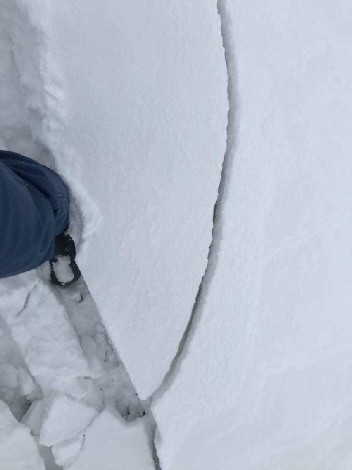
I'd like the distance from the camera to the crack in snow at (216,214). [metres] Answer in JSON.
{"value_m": 2.04}
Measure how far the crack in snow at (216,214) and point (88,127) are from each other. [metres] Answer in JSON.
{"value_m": 0.53}
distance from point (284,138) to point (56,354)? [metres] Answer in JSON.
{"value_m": 1.13}
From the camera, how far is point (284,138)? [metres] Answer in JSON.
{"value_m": 2.04}
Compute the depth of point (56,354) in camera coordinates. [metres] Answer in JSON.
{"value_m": 2.12}
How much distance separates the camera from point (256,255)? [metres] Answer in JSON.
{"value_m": 2.08}
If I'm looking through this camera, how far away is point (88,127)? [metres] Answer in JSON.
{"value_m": 1.89}
